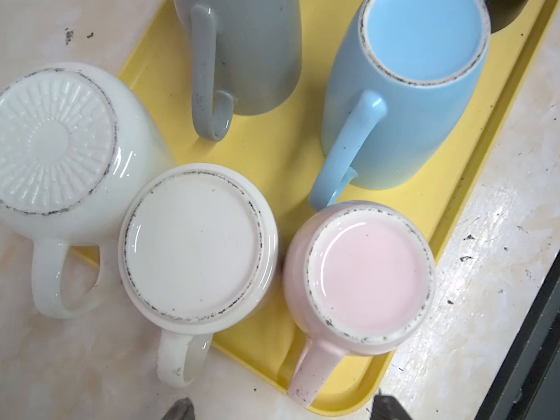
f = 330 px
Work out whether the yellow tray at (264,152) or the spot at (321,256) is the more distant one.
yellow tray at (264,152)
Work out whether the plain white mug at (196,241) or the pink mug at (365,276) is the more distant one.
plain white mug
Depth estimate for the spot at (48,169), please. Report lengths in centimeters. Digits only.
16.8
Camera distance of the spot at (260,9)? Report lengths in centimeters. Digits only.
18.4
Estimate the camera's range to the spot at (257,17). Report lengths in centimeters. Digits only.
18.6
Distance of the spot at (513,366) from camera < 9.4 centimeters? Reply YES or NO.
NO
